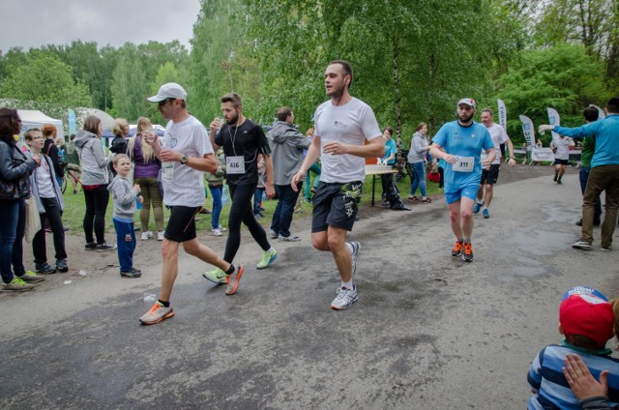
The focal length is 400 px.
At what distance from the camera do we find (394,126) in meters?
17.2

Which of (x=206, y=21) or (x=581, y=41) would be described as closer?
(x=581, y=41)

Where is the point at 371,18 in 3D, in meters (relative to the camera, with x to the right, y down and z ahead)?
(1.92, -5.74, 12.30)

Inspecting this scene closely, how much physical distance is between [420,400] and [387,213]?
7238mm

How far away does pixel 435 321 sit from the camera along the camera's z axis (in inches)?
143

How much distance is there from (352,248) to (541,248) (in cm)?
346

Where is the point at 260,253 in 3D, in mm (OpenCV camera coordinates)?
(-754, 754, 6156)

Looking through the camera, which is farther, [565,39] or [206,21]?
[206,21]

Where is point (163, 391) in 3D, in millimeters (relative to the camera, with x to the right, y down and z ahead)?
(-985, 1259, 2697)

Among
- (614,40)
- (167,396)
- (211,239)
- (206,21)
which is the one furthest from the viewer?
(206,21)

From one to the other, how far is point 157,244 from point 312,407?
5313 millimetres

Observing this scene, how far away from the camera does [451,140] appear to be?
18.7ft

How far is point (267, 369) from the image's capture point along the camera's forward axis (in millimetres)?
2906

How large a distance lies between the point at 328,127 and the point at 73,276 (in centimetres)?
405

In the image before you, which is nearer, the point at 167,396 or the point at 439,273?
the point at 167,396

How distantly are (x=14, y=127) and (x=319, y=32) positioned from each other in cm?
1009

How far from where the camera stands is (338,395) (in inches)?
102

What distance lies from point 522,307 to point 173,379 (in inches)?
128

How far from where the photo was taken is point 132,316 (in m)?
3.94

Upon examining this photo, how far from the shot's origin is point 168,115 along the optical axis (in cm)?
386

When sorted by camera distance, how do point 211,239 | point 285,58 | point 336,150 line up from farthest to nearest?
point 285,58, point 211,239, point 336,150

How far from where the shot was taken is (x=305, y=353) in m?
3.12

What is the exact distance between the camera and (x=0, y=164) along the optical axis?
4.40 m
